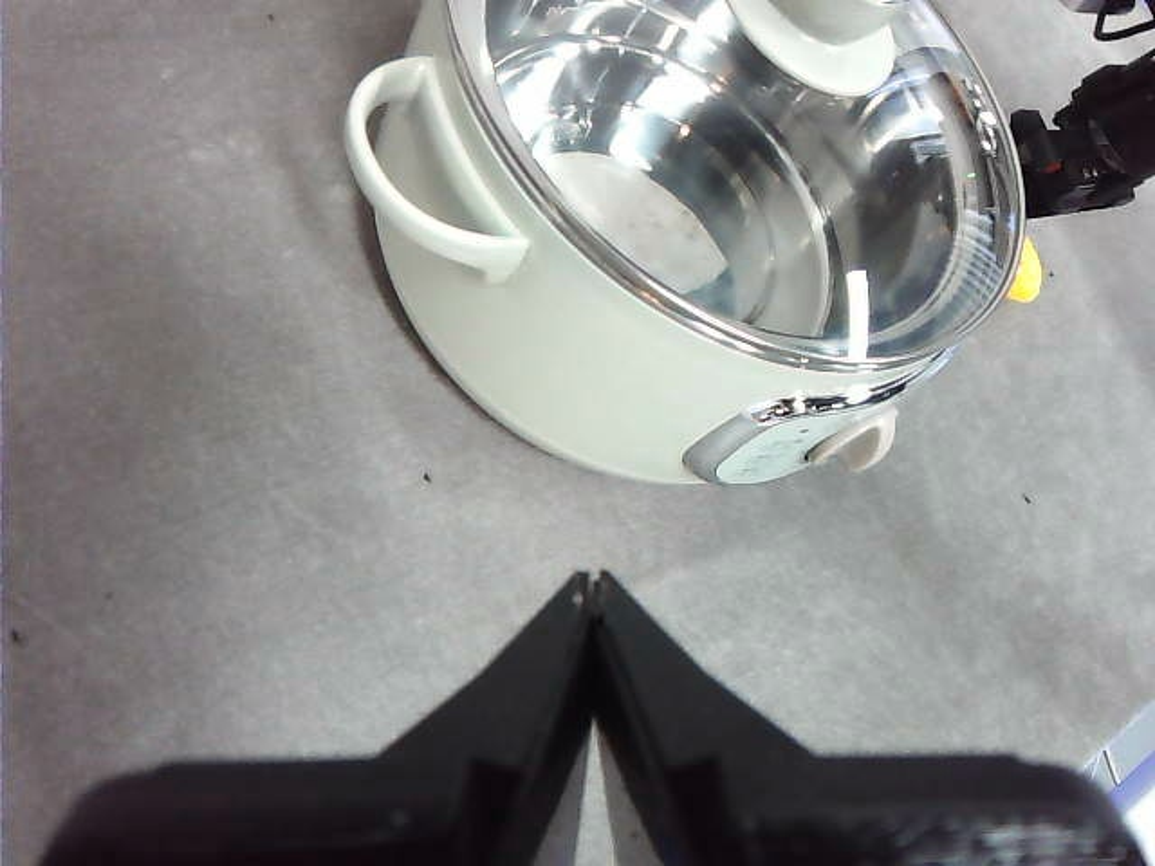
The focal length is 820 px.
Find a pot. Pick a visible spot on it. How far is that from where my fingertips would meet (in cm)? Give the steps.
Where the fingertips would meet: pixel (590, 599), depth ≈ 13.3 cm
Pot: pixel (544, 361), depth ≈ 29.0 cm
Forward = object depth - fingertip depth = 29.0 - 13.3 = 15.7 cm
Right of the fingertips ≈ -1.7 cm
Down from the fingertips ≈ -5.3 cm
Straight-line distance = √(forward² + right² + down²) = √(15.7² + (-1.7)² + (-5.3)²) = 16.7 cm
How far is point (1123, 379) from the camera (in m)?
0.559
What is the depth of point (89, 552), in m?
0.289
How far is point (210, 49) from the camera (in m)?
0.384
